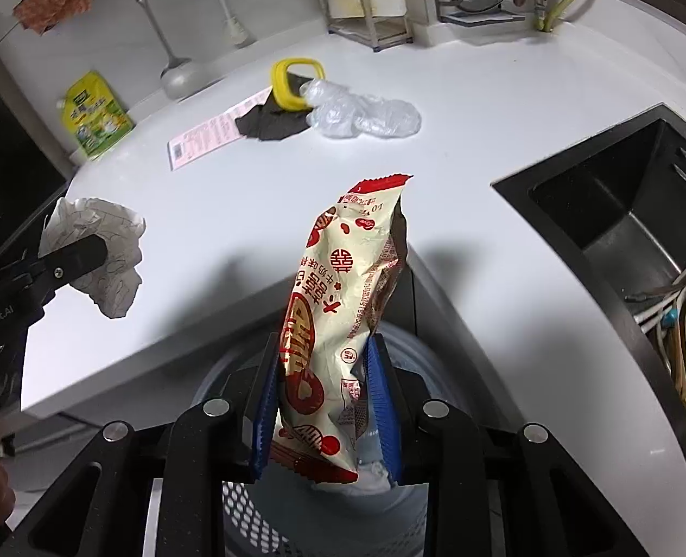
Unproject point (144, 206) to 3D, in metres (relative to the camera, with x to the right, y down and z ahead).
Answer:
(-0.255, -0.092, 0.369)

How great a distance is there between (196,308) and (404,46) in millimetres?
533

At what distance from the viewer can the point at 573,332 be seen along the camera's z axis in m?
0.18

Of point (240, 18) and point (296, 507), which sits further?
point (240, 18)

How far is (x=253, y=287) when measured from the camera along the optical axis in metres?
0.26

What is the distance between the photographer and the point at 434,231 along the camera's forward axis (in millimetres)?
253

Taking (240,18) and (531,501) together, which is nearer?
(531,501)

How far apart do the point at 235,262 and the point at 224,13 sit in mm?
580

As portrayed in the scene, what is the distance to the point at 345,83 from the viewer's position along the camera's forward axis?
423mm

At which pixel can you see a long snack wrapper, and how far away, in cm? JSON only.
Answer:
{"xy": [344, 311], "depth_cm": 12.2}

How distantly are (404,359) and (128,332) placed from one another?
259 mm

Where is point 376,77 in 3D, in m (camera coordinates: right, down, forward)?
(0.052, -0.287, 0.415)

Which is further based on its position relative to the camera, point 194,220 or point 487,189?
point 194,220

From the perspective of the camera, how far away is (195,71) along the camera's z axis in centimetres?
51.0

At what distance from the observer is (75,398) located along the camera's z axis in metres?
0.26

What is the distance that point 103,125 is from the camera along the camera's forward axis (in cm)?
52.1

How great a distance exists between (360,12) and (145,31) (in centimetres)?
42.7

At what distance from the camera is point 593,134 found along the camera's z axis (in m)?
0.27
